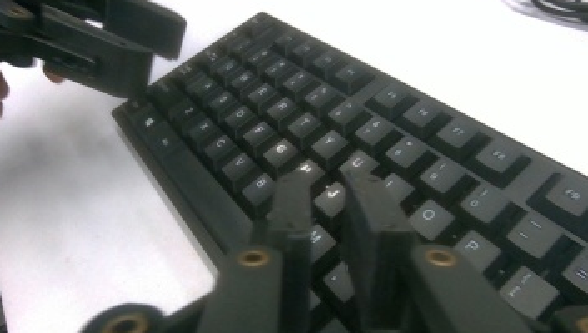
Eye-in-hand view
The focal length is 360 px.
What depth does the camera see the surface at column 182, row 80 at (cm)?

23.0 centimetres

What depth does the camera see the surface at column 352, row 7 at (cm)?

27.8 centimetres

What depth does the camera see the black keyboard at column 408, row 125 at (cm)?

16.7 centimetres

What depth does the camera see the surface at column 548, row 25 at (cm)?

22.0 centimetres

